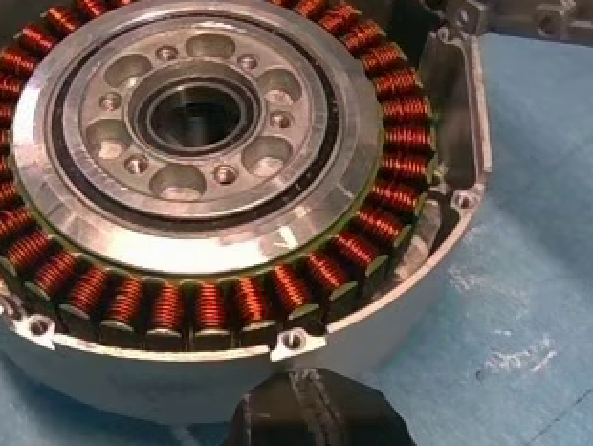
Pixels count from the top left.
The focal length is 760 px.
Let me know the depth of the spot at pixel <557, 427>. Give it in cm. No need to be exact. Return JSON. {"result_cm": 14}
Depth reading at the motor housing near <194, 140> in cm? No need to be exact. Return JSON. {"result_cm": 14}
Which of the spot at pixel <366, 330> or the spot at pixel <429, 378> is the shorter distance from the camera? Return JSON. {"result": "spot at pixel <366, 330>"}
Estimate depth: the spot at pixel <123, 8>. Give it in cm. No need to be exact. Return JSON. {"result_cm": 14}
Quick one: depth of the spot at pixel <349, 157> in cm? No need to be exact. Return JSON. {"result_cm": 13}
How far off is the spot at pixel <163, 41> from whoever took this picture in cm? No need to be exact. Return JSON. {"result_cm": 14}
